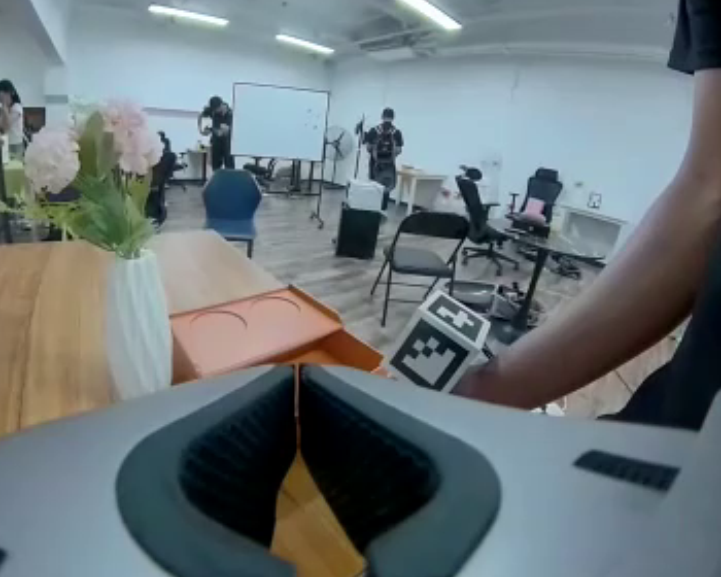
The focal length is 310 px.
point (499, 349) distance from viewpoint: 7 feet
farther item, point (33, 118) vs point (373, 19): point (373, 19)
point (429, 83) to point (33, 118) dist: 23 feet
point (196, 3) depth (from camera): 11 feet
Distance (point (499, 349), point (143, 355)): 8 feet
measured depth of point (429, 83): 16 feet
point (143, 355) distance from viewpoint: 1 foot
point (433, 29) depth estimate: 14 feet
